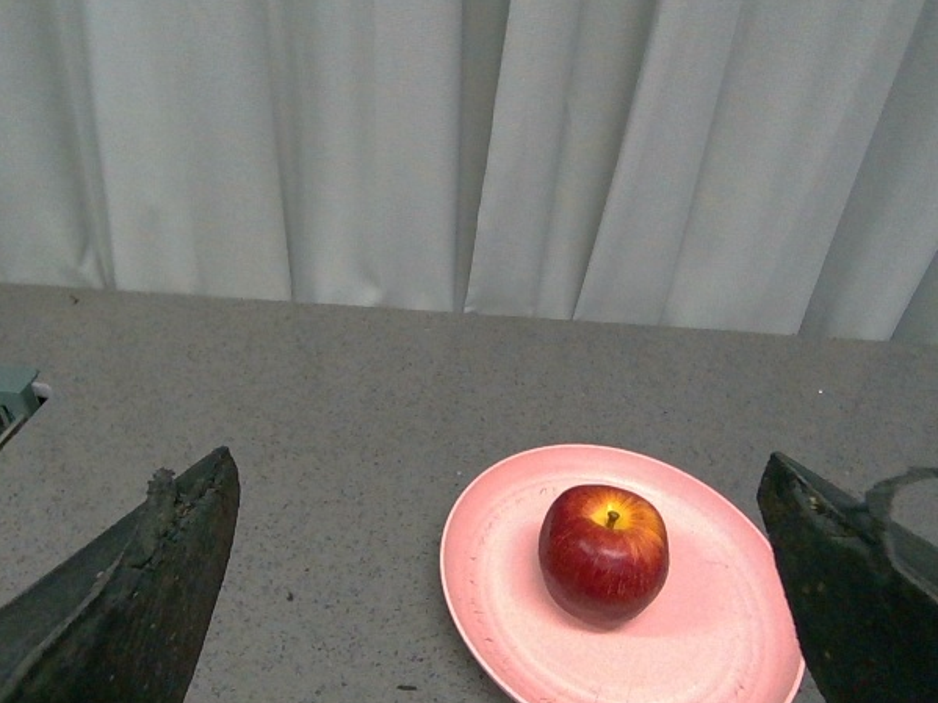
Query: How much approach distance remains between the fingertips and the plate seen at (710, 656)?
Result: The plate seen at (710, 656) is 15.4 cm ahead.
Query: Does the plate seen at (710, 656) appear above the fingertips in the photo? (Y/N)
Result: N.
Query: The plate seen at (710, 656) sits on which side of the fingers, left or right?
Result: Right, as far as I can tell.
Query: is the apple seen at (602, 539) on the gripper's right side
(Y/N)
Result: Y
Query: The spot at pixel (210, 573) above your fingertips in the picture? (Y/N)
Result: N.
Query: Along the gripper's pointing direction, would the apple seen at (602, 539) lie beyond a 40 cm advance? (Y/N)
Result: N
